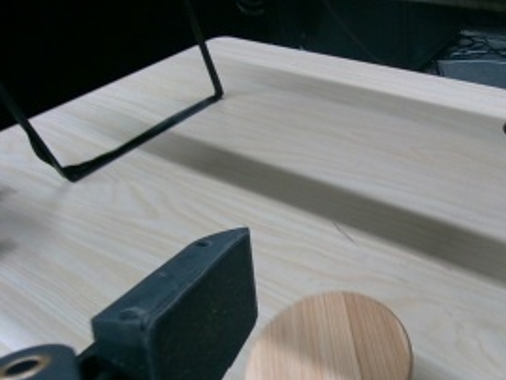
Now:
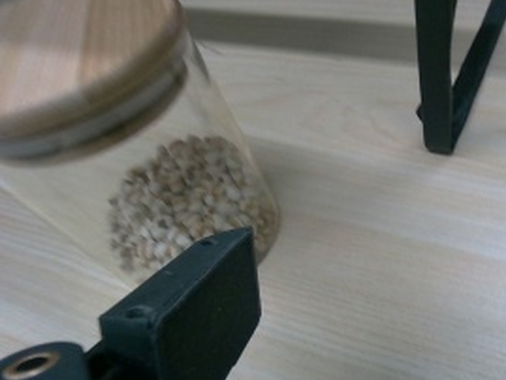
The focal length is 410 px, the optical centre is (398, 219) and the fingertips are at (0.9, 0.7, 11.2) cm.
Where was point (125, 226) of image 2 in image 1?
out of view
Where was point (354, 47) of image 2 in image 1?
[460, 257]
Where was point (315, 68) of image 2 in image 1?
[430, 274]
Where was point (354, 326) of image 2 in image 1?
out of view
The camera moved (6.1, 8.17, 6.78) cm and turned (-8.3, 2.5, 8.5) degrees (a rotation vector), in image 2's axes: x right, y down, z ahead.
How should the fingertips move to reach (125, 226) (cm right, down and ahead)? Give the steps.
Same point in image 1: out of view, so can't triangulate
Estimated depth: about 11.8 cm
Right of the camera = (x - centre x) * depth / focal length = (125 - 398) * 11.8 / 410 = -7.9 cm
Down from the camera = (y - centre y) * depth / focal length = (226 - 219) * 11.8 / 410 = 0.2 cm
Offset = (right, down, depth) - fingertips = (-7.9, 0.2, 11.8) - (0.9, 0.7, 11.2) = (-8.8, -0.5, 0.6) cm
Would closing now pinch that exact spot? no
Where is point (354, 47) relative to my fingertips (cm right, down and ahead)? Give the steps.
Same point in image 1: (460, 257)
Lens distortion: small
With the camera's turn undone = (460, 257) rotated by (8.3, -2.5, -8.5) degrees = (442, 189)
Disparity in y = 189 - 47 = 142 px
Pixels from centre = 189 - 219 = -30 px
Depth = (focal length * move down - pixels from centre * move ahead) / disparity = (410 * 8.17 - (-30) * 6.78) / 142 = (3349.7 - (-203.4)) / 142 = 3553.1 / 142 = 25.0 cm
Right of the camera = (x - centre x) * depth / focal length = (354 - 398) * 25.0 / 410 = -2.7 cm
Down from the camera = (y - centre y) * depth / focal length = (47 - 219) * 25.0 / 410 = -10.5 cm
Offset = (right, down, depth) - fingertips = (-2.7, -10.5, 25.0) - (0.9, 0.7, 11.2) = (-3.6, -11.2, 13.8) cm
Would closing now pinch that exact spot? no
